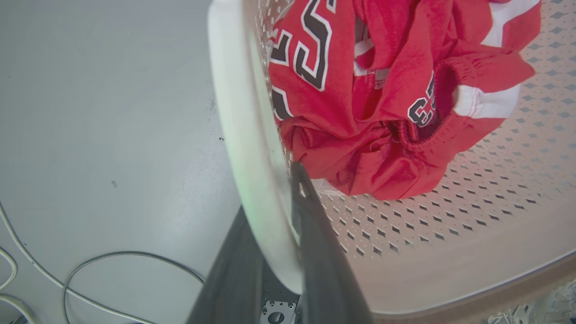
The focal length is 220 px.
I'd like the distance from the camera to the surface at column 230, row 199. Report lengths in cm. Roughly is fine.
Depth: 47 centimetres.
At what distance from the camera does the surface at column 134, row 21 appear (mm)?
It's roughly 400 millimetres from the lens.
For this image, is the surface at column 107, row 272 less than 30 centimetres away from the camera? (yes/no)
no
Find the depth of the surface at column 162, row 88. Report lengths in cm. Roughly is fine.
43 centimetres or so.
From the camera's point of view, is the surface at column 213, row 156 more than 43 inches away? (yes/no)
no
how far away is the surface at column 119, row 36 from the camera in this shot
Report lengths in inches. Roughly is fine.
About 16 inches from the camera.
